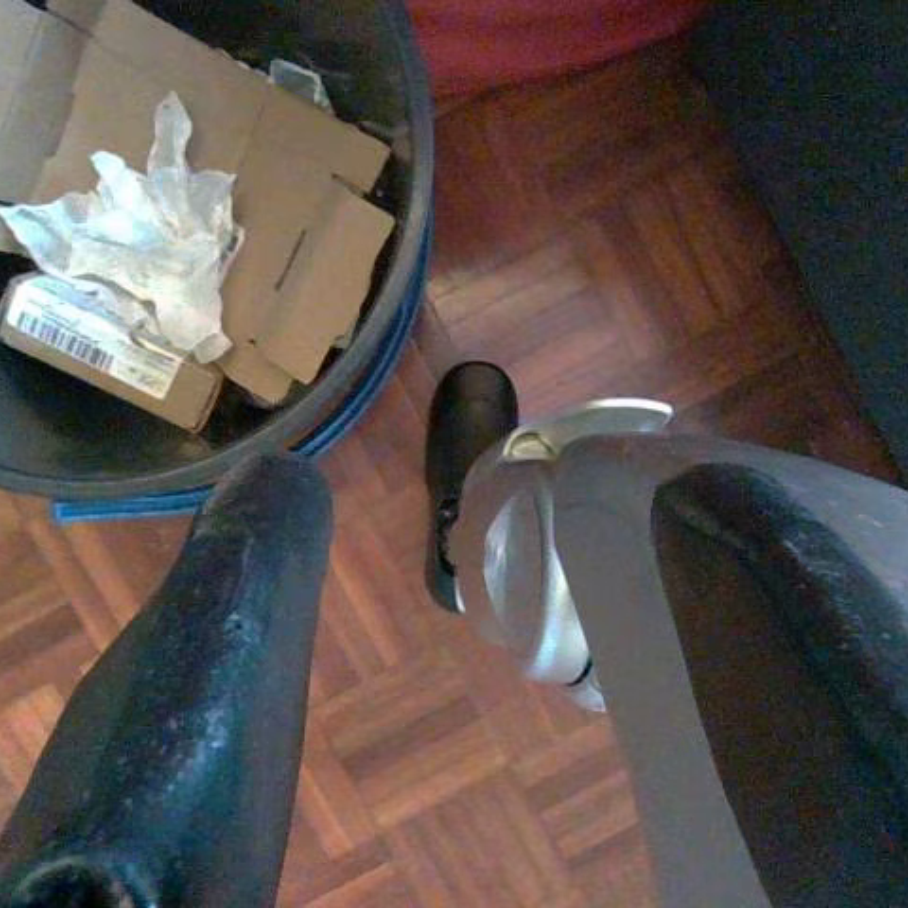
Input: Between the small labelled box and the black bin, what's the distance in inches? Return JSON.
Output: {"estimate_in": 8.2}
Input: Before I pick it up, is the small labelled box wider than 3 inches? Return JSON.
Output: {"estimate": false}
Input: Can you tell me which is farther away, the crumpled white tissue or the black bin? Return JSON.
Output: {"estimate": "crumpled white tissue"}
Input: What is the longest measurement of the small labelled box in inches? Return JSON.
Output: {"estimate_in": 5.1}
